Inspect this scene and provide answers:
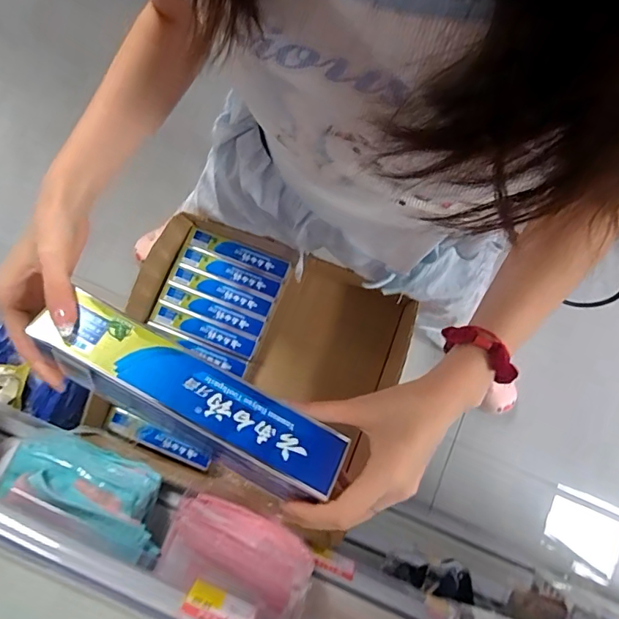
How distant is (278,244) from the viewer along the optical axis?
0.809m

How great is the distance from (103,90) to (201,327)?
0.469 meters

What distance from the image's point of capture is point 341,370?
0.818 metres

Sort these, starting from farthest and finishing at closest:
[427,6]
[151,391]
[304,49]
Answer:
[151,391], [304,49], [427,6]

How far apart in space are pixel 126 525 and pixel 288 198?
16.97 inches

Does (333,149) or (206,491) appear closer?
(333,149)

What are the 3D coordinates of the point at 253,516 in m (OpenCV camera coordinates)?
(-0.077, 0.285, 0.673)

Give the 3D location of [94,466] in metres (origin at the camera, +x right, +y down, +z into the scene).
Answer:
(-0.275, 0.199, 0.610)

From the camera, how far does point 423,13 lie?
0.164 metres

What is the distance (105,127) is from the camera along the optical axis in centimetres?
37.5

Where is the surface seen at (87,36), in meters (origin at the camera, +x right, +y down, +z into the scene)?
(-0.745, -0.917, 1.526)

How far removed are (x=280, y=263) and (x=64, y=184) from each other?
47.4 centimetres

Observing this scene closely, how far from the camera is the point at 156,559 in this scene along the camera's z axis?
0.603 metres

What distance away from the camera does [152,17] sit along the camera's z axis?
376 millimetres

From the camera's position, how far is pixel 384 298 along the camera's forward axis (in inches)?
33.24

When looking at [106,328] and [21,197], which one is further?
[21,197]

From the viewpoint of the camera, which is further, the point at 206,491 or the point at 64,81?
the point at 64,81

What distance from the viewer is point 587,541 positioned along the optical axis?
143.7 centimetres

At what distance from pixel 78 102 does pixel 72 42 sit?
7.76 inches

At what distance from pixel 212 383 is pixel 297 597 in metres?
0.382

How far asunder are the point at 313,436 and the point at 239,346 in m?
0.473

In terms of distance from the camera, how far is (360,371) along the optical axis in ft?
2.668

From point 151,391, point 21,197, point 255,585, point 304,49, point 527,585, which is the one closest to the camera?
point 304,49
